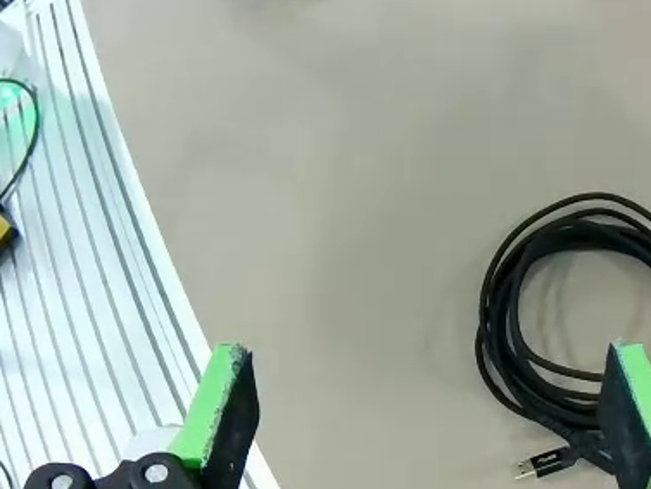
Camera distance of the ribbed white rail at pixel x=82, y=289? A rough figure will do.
around 67cm
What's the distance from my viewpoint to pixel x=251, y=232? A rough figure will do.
around 44cm
